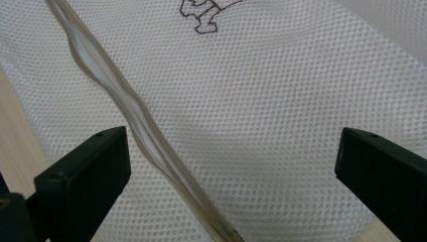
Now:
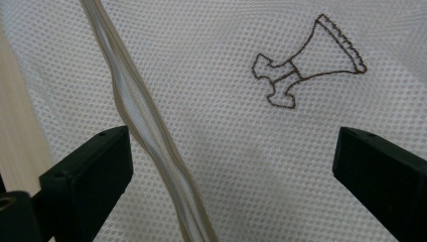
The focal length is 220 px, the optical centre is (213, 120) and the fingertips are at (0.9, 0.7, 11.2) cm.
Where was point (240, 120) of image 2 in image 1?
[175, 49]
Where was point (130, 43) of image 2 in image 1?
[80, 10]
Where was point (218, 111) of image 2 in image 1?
[156, 46]
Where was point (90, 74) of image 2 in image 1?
[50, 40]
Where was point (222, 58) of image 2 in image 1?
[154, 7]
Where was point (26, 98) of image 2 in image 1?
out of view
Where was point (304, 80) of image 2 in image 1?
[222, 10]
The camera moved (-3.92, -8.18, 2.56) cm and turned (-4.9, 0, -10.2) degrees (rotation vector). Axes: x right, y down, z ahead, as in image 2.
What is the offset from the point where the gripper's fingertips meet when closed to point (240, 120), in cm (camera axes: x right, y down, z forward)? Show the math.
In image 1: (175, 49)
Lens distortion: small
Corrected for the turn = (175, 49) rotated by (4.9, 0, 10.2) degrees = (189, 22)
Disparity in y = 22 - 120 = -98 px
Pixels from centre = 22 - 120 = -98 px
Depth = (focal length · move down - pixels from centre · move ahead) / disparity = (220 · (-8.18) - (-98) · 2.56) / (-98) = (-1799.6 - (-250.88)) / (-98) = -1548.72 / (-98) = 15.8 cm
Right of the camera = (x - centre x) · depth / focal length = (240 - 213) · 15.8 / 220 = 1.9 cm
Down from the camera = (y - centre y) · depth / focal length = (120 - 120) · 15.8 / 220 = 0.0 cm
Offset = (right, down, depth) - fingertips = (1.9, 0.0, 15.8) - (0.9, 0.7, 11.2) = (1.0, -0.7, 4.6) cm
If I closed now, would that point be between the fingertips? no
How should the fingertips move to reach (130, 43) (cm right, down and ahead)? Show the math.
In image 1: (80, 10)
Lens distortion: small
Corrected for the turn = (80, 10) rotated by (4.9, 0, 10.2) degrees = (97, -38)
Disparity in y = -38 - 43 = -81 px
Pixels from centre = -38 - 120 = -158 px
Depth = (focal length · move down - pixels from centre · move ahead) / disparity = (220 · (-8.18) - (-158) · 2.56) / (-81) = (-1799.6 - (-404.48)) / (-81) = -1395.12 / (-81) = 17.2 cm
Right of the camera = (x - centre x) · depth / focal length = (130 - 213) · 17.2 / 220 = -6.5 cm
Down from the camera = (y - centre y) · depth / focal length = (43 - 120) · 17.2 / 220 = -6.0 cm
Offset = (right, down, depth) - fingertips = (-6.5, -6.0, 17.2) - (0.9, 0.7, 11.2) = (-7.4, -6.7, 6.0) cm
If I closed now, would that point be between the fingertips? no
